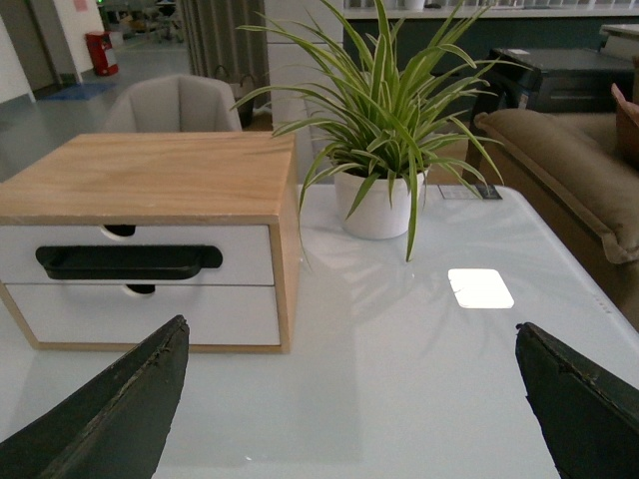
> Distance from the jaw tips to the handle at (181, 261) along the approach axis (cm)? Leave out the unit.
26.9
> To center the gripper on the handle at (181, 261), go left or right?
left
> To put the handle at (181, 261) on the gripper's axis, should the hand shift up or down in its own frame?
down
